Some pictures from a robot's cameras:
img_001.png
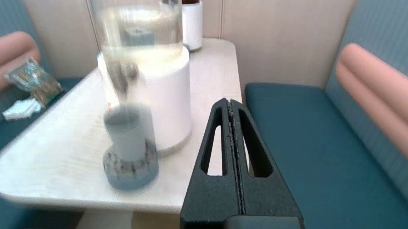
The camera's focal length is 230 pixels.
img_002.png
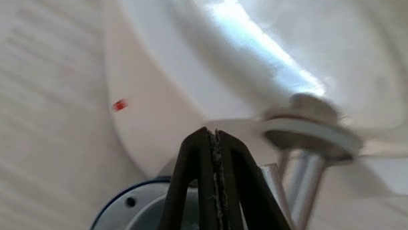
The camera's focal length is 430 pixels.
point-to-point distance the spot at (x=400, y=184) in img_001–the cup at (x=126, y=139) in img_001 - 1056 mm
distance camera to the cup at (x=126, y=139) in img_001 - 470 mm
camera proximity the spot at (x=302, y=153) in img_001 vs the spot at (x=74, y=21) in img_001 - the spot at (x=302, y=153) in img_001
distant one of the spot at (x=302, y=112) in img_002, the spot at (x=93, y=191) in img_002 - the spot at (x=93, y=191) in img_002
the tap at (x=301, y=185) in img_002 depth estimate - 139 mm
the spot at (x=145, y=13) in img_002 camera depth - 144 mm
